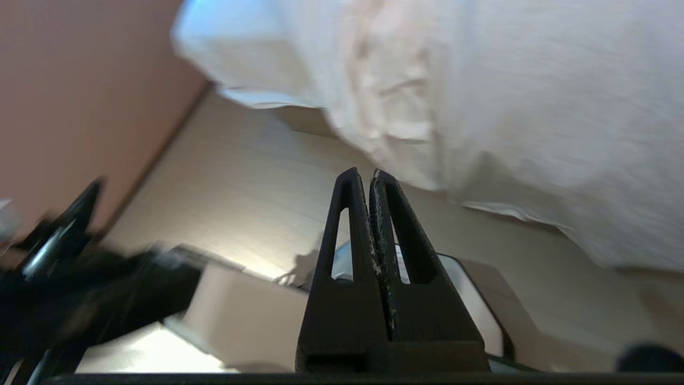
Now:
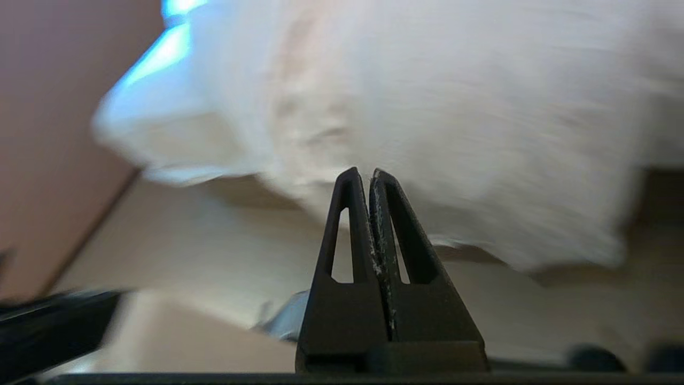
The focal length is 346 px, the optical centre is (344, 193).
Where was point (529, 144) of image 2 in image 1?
[658, 137]
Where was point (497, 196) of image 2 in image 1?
[595, 188]
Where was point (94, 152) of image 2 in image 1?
[172, 61]
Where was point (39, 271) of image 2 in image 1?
[130, 170]
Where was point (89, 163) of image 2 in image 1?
[168, 72]
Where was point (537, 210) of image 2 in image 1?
[642, 211]
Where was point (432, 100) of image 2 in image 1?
[540, 65]
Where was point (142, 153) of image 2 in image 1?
[213, 73]
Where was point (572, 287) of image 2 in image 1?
[653, 279]
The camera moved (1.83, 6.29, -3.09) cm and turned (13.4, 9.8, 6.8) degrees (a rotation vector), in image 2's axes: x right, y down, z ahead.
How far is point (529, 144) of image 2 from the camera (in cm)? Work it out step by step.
Same point in image 1: (658, 137)
Lens distortion: small
Corrected for the turn = (658, 137) rotated by (-13.4, -9.8, -6.8) degrees = (556, 192)
Disparity in y = 192 - 144 = 48 px
Pixels from centre = 192 - 193 = -1 px
Depth = (focal length · move down - pixels from centre · move ahead) / disparity = (346 · 6.29 - (-1) · (-3.09)) / 48 = (2176.34 - 3.09) / 48 = 2173.25 / 48 = 45.3 cm
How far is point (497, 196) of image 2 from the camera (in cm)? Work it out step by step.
Same point in image 1: (595, 188)
Lens distortion: small
Corrected for the turn = (595, 188) rotated by (-13.4, -9.8, -6.8) degrees = (519, 242)
Disparity in y = 242 - 196 = 46 px
Pixels from centre = 242 - 193 = 49 px
Depth = (focal length · move down - pixels from centre · move ahead) / disparity = (346 · 6.29 - 49 · (-3.09)) / 46 = (2176.34 - (-151.41)) / 46 = 2327.75 / 46 = 50.6 cm
